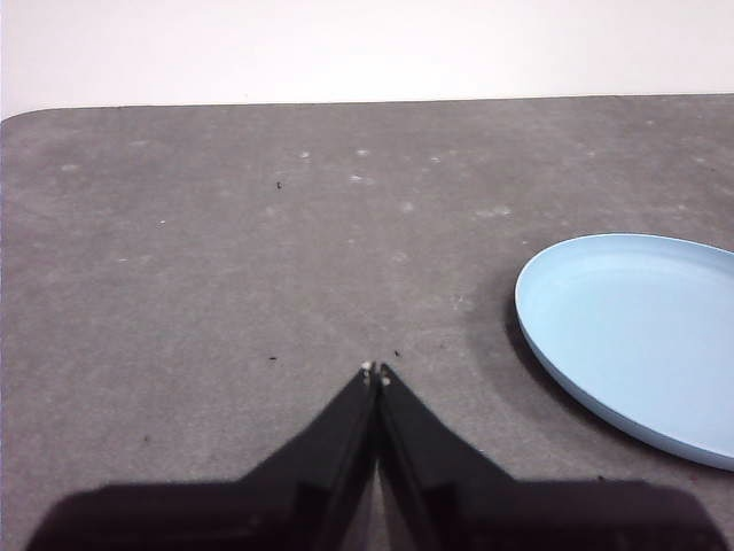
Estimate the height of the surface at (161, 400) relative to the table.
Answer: 0 millimetres
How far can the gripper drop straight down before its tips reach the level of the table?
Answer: 116 millimetres
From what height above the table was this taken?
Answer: 212 millimetres
